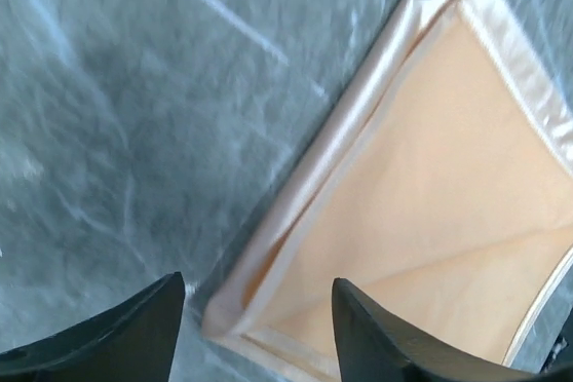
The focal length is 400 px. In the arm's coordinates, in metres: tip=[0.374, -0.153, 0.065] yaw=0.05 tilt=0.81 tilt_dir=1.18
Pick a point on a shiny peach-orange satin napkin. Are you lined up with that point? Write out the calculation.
Shiny peach-orange satin napkin: at (444, 191)
Going straight down, the gripper lands at: (216, 258)
Offset right in the image ≈ 0.147 m
Offset up in the image ≈ 0.031 m
Image right, in the arm's axes = (cos(yaw), sin(yaw)) = (cos(0.05), sin(0.05)) = (0.999, 0.050)
Image up, in the arm's axes = (-sin(yaw), cos(yaw)) = (-0.050, 0.999)
Move = offset right × image right + offset up × image up = 0.147 × (0.999, 0.050) + 0.031 × (-0.050, 0.999) = (0.145, 0.038) m
New position = tip + move = (0.374, -0.153) + (0.145, 0.038) = (0.519, -0.115) m
Distance to move = √(0.145² + 0.038²) = 0.150 m
Lined up (within 0.02 m)? 0.150 ≥ 0.02, so no
